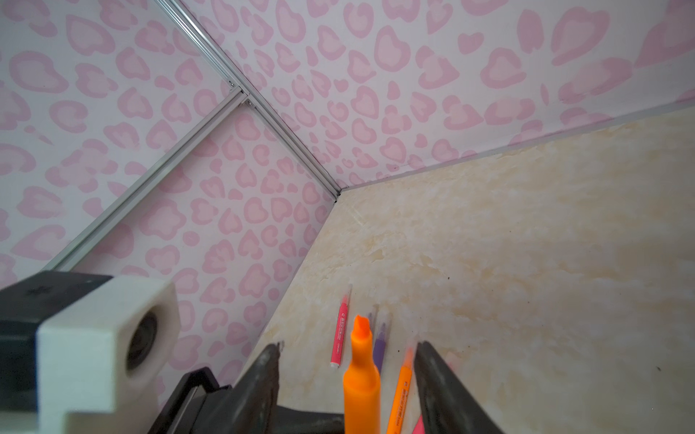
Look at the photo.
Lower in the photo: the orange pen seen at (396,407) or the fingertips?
the orange pen seen at (396,407)
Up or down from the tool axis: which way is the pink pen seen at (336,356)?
down
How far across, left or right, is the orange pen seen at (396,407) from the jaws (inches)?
right 2.6 in
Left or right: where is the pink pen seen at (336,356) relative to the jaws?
left
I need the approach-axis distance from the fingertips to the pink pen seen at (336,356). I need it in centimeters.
20.1 cm
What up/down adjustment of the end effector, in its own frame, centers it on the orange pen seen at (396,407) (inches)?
down 9.5 in
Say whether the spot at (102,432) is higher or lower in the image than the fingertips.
lower
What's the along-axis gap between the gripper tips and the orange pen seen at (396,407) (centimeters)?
10.6 cm
